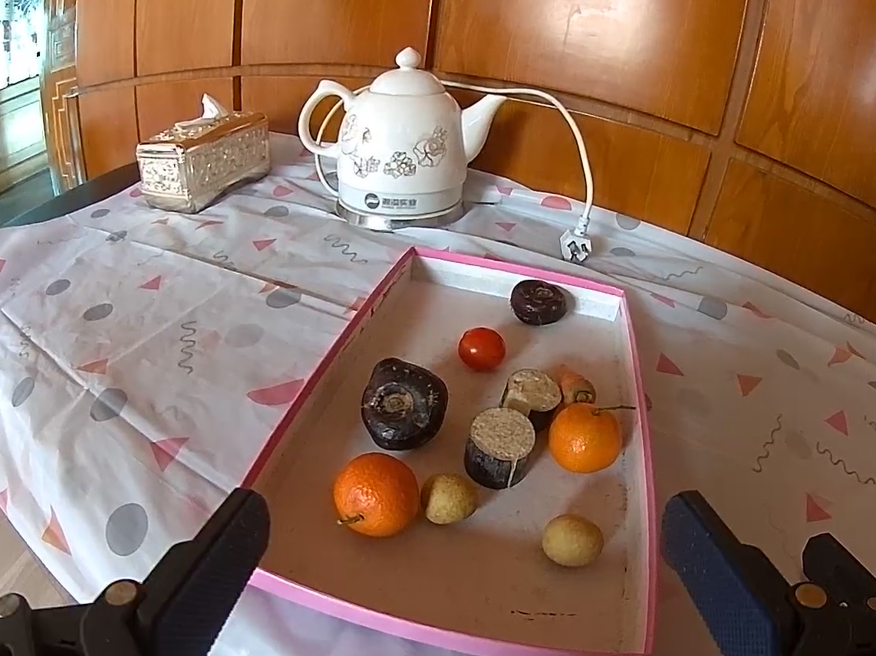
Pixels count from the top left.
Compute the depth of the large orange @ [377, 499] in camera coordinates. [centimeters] About 19.0 centimeters.
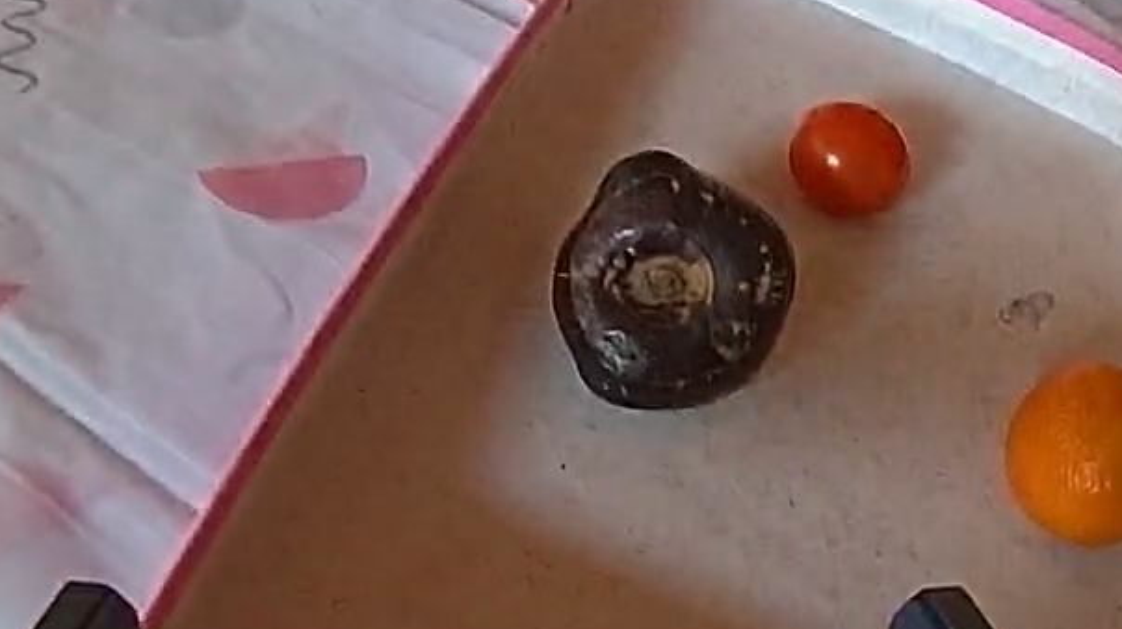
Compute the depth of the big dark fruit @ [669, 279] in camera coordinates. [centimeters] About 21.6 centimeters.
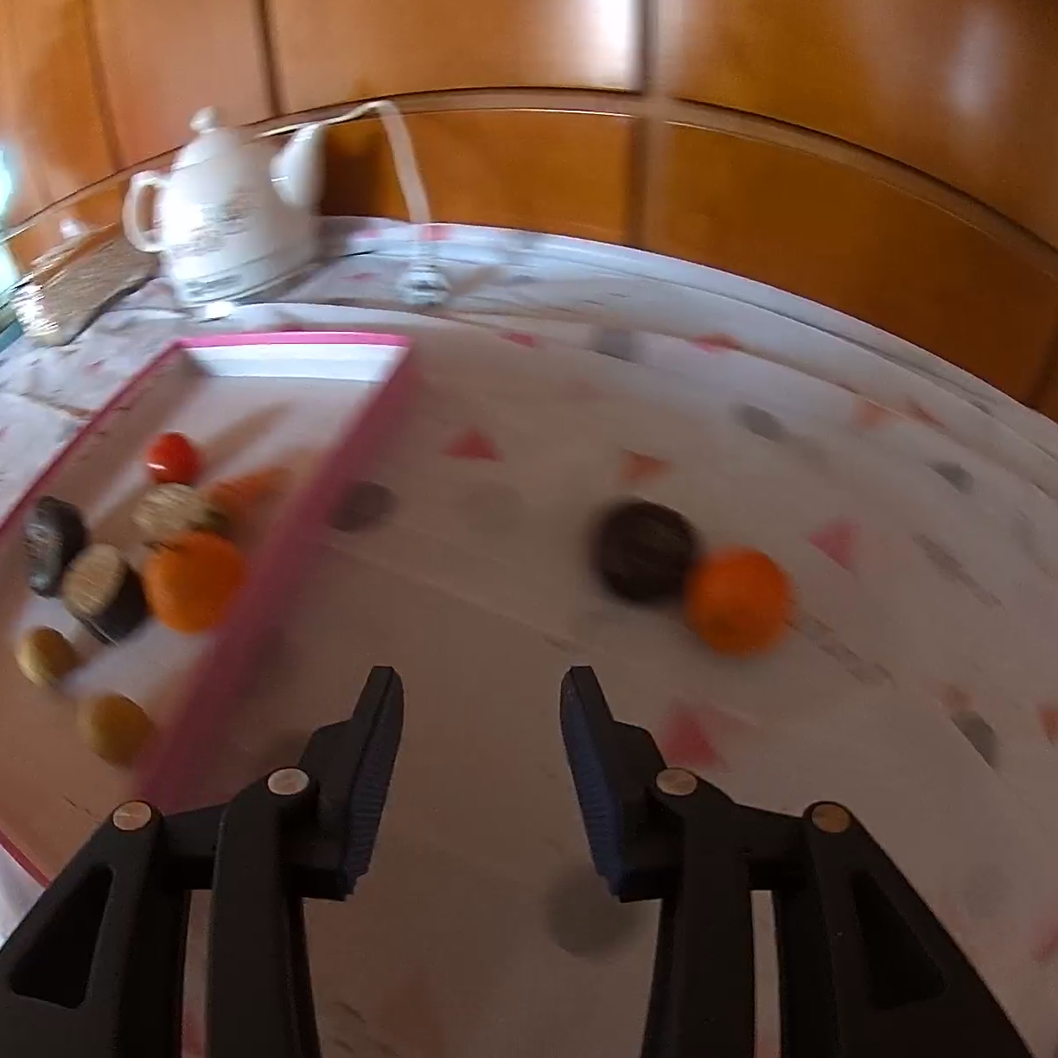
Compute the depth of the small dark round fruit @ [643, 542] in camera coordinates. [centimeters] About 19.0 centimeters.
